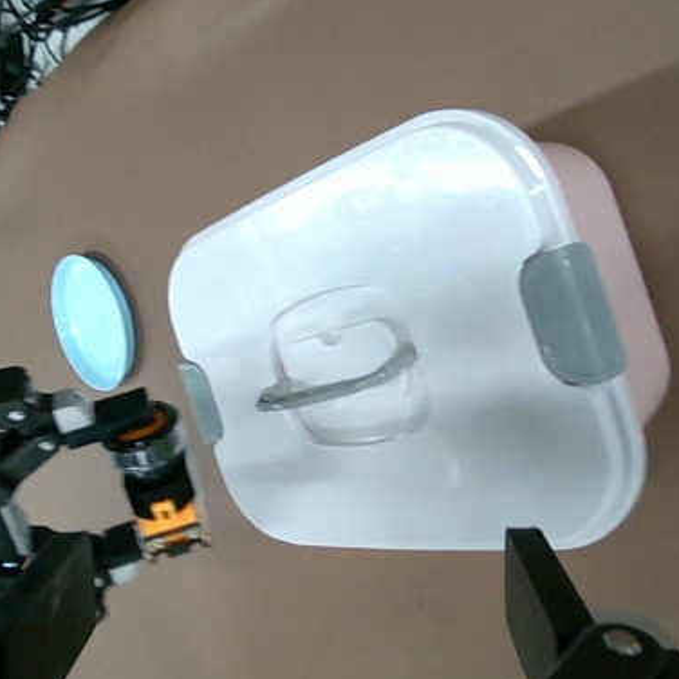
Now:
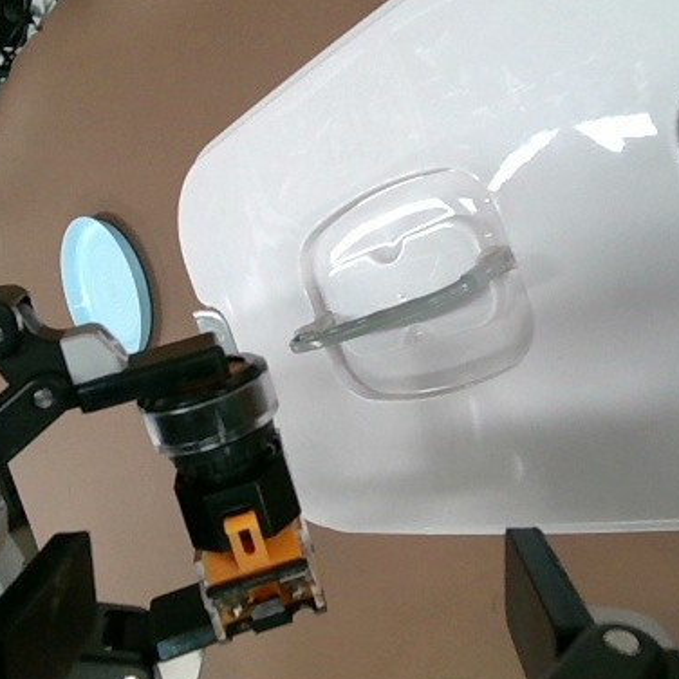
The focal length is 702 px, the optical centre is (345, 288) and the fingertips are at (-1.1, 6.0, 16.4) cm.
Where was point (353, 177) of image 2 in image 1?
[306, 281]
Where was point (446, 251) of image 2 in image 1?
[372, 343]
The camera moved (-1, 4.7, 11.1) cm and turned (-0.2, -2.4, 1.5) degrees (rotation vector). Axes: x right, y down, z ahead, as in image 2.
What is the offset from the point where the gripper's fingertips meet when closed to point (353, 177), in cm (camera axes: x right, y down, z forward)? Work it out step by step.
Same point in image 1: (306, 281)
Lens distortion: small
With the camera's turn undone = (306, 281) rotated by (0.2, 2.4, -1.5) degrees = (335, 279)
Parallax in y = 279 - 177 = 102 px
Pixels from centre = 279 - 288 = -9 px
Depth = (focal length * move down - pixels from centre * move ahead) / parallax = (702 * 4.7 - (-9) * 11.1) / 102 = (3299.4 - (-99.9)) / 102 = 3399.3 / 102 = 33.3 cm
Right of the camera = (x - centre x) * depth / focal length = (353 - 345) * 33.3 / 702 = 0.4 cm
Down from the camera = (y - centre y) * depth / focal length = (177 - 288) * 33.3 / 702 = -5.3 cm
From the fingertips = (right, down, depth) - fingertips = (0.4, -5.3, 33.3) - (-1.1, 6.0, 16.4) = (1.5, -11.3, 16.9) cm
Is that point where the fingertips would close? no
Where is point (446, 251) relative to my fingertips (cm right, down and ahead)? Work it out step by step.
Same point in image 1: (372, 343)
Lens distortion: small
With the camera's turn undone = (372, 343) rotated by (0.2, 2.4, -1.5) degrees = (403, 340)
Parallax in y = 340 - 251 = 89 px
Pixels from centre = 340 - 288 = 52 px
Depth = (focal length * move down - pixels from centre * move ahead) / parallax = (702 * 4.7 - 52 * 11.1) / 89 = (3299.4 - 577.2) / 89 = 2722.2 / 89 = 30.6 cm
Right of the camera = (x - centre x) * depth / focal length = (446 - 345) * 30.6 / 702 = 4.4 cm
Down from the camera = (y - centre y) * depth / focal length = (251 - 288) * 30.6 / 702 = -1.6 cm
From the fingertips = (right, down, depth) - fingertips = (4.4, -1.6, 30.6) - (-1.1, 6.0, 16.4) = (5.5, -7.6, 14.2) cm
Is that point where the fingertips would close? no
